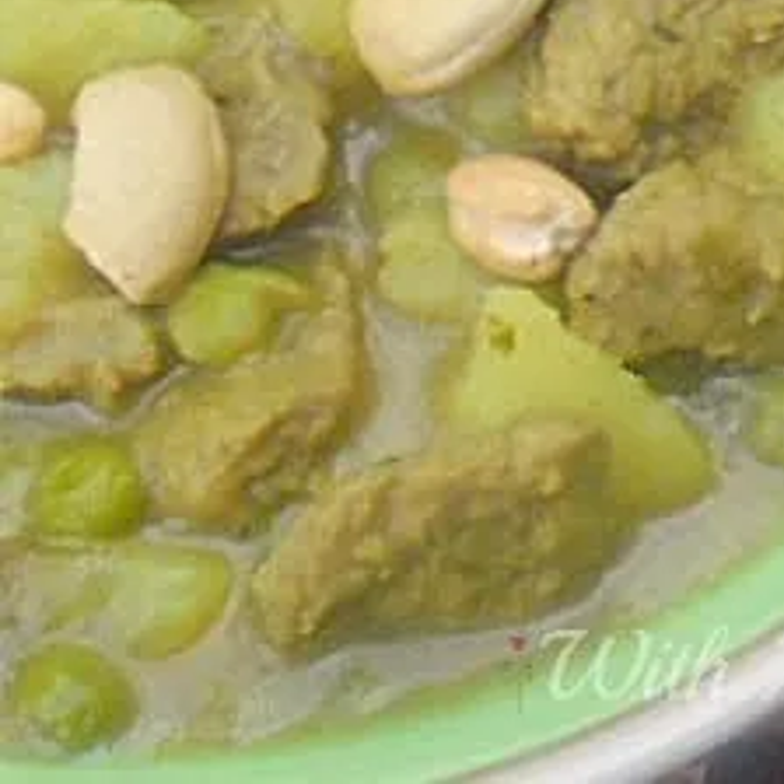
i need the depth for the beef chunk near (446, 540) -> approximately 30.7 cm
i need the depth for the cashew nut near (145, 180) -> approximately 31.4 cm
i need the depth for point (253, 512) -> approximately 31.1 cm
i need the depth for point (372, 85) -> approximately 32.8 cm
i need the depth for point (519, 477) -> approximately 30.6 cm
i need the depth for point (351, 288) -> approximately 32.2 cm
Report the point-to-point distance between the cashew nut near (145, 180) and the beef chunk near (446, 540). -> approximately 4.0 cm
